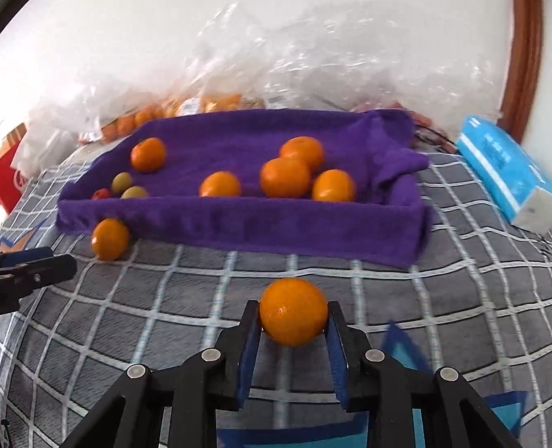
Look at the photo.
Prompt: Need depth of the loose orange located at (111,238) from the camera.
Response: around 16.2 cm

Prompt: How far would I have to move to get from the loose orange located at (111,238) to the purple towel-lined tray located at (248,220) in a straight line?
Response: around 11.0 cm

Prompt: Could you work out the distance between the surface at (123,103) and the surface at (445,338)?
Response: around 56.2 cm

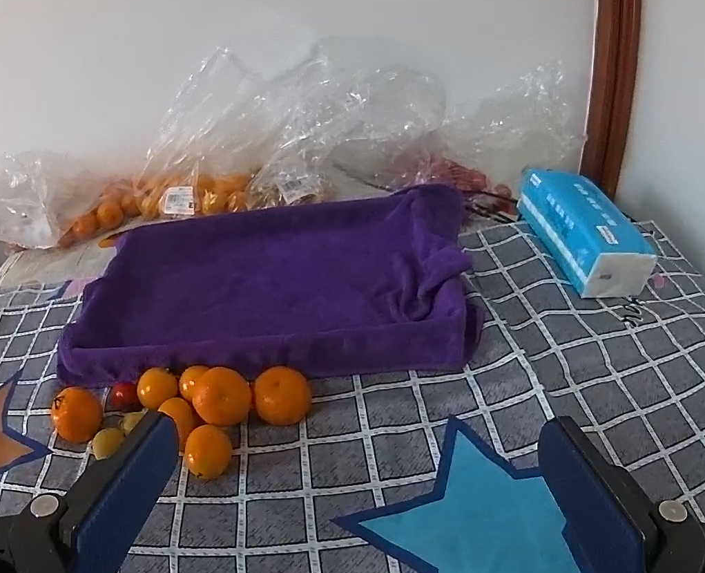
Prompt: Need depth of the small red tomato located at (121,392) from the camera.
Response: around 28.6 cm

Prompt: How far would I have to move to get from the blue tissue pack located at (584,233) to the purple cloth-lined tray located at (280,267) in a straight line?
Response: around 29.5 cm

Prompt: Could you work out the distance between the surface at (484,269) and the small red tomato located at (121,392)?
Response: around 34.5 cm

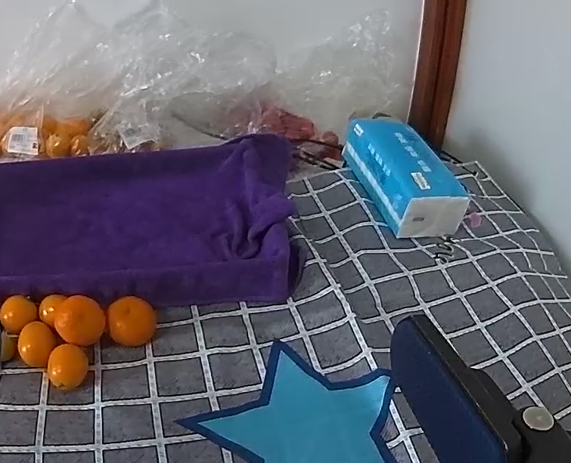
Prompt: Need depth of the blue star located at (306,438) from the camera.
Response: around 30.7 cm

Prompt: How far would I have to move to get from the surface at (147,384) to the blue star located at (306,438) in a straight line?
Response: around 12.4 cm

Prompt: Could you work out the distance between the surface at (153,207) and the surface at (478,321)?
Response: around 35.3 cm

